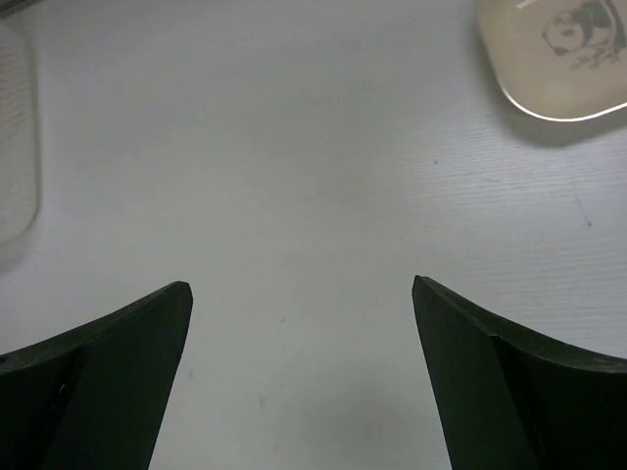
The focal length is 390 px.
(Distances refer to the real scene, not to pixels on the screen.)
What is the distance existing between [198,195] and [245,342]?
0.556 feet

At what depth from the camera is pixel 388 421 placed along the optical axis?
0.334 m

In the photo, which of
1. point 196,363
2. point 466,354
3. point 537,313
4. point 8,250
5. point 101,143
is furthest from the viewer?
point 8,250

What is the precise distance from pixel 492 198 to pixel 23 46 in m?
0.622

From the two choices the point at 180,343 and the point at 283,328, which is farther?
the point at 283,328

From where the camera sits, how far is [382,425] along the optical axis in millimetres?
335

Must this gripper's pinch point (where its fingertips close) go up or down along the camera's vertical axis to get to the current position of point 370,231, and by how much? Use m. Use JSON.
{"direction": "up", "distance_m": 0.025}

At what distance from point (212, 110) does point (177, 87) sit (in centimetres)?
6.3

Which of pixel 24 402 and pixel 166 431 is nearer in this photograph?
pixel 24 402

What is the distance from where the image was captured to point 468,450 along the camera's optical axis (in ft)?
0.319

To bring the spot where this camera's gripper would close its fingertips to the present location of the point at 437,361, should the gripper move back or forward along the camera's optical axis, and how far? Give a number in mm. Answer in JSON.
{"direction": "back", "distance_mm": 27}

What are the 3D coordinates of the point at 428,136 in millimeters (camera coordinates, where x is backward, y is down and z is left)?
(-343, -90, -100)

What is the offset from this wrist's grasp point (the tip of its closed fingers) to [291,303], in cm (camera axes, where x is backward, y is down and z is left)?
(-22.9, 4.4, 1.8)

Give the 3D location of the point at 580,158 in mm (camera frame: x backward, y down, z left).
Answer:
(-297, -62, -206)

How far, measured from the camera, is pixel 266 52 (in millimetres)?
416

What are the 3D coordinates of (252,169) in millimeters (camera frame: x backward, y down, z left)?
(-409, -72, 67)

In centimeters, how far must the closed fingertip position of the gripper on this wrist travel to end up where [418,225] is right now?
21.5

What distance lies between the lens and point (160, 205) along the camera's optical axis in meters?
0.453

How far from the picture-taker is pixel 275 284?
1.267ft

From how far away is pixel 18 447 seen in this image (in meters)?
0.065

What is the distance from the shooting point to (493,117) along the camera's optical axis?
32.3cm

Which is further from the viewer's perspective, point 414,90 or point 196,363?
point 196,363

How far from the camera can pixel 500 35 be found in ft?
1.019

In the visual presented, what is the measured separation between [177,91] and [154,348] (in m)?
0.419

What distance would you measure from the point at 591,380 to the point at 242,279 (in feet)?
1.205

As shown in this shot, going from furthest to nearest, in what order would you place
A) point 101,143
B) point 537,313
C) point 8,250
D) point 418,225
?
point 8,250 > point 101,143 > point 418,225 > point 537,313

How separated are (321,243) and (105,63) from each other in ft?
1.315
